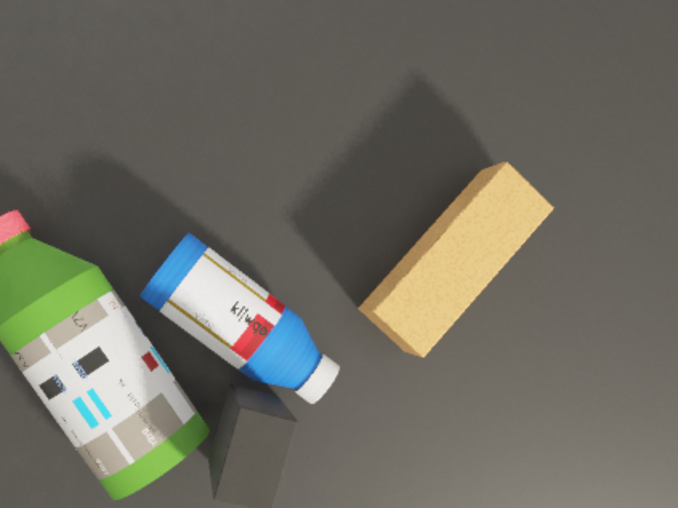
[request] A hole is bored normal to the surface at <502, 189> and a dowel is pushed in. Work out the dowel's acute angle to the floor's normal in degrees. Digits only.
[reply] 0
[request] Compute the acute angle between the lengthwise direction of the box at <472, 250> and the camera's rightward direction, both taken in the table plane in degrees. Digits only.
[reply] 48
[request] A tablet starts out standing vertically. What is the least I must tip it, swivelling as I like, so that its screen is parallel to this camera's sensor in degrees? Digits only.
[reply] 80
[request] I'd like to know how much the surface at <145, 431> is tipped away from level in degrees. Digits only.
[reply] 12
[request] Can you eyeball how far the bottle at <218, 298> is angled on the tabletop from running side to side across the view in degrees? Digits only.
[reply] 37
